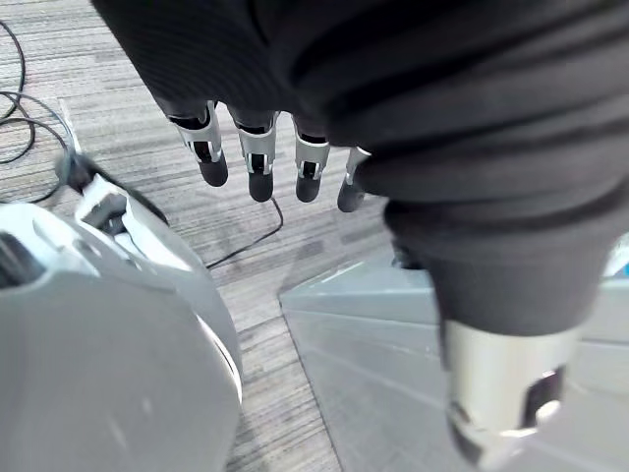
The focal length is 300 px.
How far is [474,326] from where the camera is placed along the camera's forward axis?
0.225ft

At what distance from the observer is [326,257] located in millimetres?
676

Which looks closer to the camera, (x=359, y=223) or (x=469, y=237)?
(x=469, y=237)

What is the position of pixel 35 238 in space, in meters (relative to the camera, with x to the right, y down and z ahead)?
(-0.116, -0.003, 0.118)

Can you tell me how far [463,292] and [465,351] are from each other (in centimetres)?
1.8

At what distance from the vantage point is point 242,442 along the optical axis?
562 mm

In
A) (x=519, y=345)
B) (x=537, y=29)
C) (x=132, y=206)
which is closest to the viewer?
(x=537, y=29)

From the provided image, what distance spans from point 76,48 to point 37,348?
2.286ft

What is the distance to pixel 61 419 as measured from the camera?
5.11 inches

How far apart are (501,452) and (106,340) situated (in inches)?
6.90

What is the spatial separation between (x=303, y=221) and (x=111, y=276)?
0.509 metres

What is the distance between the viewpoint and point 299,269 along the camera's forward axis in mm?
649

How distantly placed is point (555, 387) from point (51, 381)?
0.618ft

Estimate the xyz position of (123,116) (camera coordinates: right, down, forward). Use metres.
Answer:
(-0.388, -0.250, 0.571)

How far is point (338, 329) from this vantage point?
1.322 feet

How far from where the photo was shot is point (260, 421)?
0.578m

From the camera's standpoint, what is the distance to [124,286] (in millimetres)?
174

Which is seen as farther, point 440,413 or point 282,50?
point 440,413

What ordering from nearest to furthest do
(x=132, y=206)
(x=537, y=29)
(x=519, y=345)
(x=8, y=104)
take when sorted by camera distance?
(x=537, y=29) → (x=519, y=345) → (x=132, y=206) → (x=8, y=104)

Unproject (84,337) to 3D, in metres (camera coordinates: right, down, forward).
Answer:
(-0.117, 0.045, 0.144)

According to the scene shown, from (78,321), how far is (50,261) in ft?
0.113

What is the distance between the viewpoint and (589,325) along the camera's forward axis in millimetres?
155
